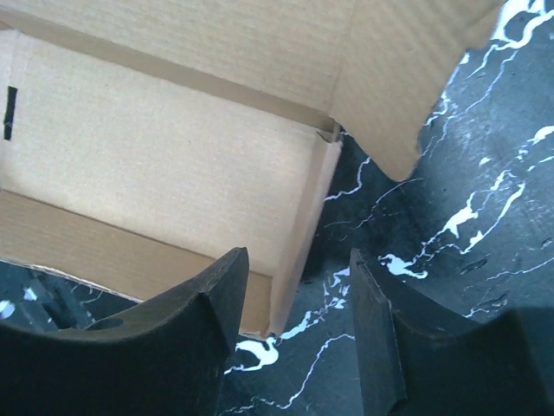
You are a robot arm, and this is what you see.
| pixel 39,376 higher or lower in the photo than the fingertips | lower |
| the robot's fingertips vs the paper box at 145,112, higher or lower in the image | lower |
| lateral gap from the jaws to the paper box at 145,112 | 0.078 m to the left |
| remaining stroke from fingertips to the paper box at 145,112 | 0.081 m |
